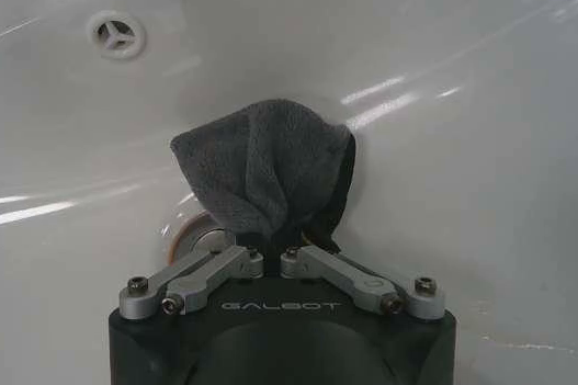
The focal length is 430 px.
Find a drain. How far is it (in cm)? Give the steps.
Pixel: (114, 32)
Endpoints: (88, 35), (145, 35)
Span in the image = 145 − 88 = 57 px
True span ≈ 2.7 cm
Distance from the camera = focal length × true span / span in the image = 430 × 2.7 / 57 = 20.4 cm
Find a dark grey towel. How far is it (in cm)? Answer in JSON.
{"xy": [239, 177], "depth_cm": 19.2}
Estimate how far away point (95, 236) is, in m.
0.265
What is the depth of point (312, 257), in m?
0.150
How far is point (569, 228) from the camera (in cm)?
20.3
